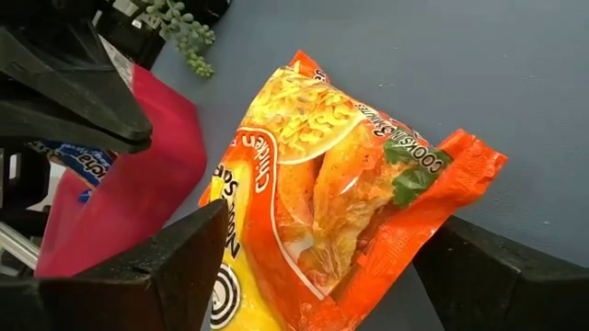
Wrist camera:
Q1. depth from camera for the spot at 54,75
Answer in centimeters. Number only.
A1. 11.0

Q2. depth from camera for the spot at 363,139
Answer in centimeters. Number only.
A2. 9.7

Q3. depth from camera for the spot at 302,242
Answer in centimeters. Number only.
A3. 10.0

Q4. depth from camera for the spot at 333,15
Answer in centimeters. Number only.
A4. 20.1

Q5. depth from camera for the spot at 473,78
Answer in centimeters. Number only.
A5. 12.3

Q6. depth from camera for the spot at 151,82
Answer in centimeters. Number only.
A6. 26.5

